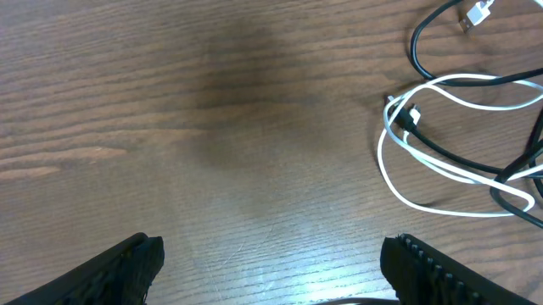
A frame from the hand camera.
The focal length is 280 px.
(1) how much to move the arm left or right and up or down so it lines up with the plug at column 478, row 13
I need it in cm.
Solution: 18.1cm right and 7.6cm up in the gripper's own frame.
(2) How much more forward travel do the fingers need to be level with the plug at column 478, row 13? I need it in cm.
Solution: About 20.1cm along the axis.
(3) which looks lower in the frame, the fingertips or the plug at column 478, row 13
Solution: In the frame, the fingertips appear lower than the plug at column 478, row 13.
